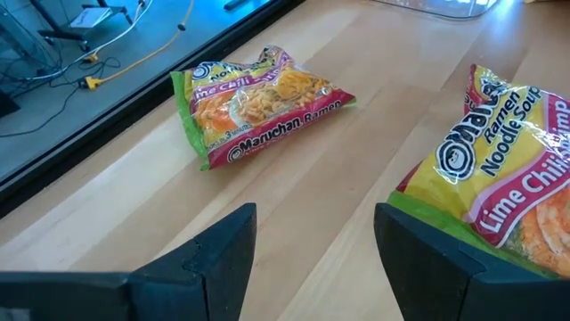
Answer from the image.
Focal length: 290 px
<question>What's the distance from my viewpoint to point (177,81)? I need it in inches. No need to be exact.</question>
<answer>The camera is 11 in from point (177,81).</answer>
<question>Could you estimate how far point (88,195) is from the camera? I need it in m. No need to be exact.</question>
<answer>It's about 0.25 m away.</answer>
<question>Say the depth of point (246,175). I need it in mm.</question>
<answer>About 236 mm.</answer>
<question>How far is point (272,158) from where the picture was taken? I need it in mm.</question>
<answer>Approximately 244 mm.</answer>
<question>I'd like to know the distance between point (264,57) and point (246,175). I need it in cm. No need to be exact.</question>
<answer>approx 12 cm</answer>
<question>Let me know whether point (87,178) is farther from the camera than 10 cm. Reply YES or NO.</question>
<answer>YES.</answer>
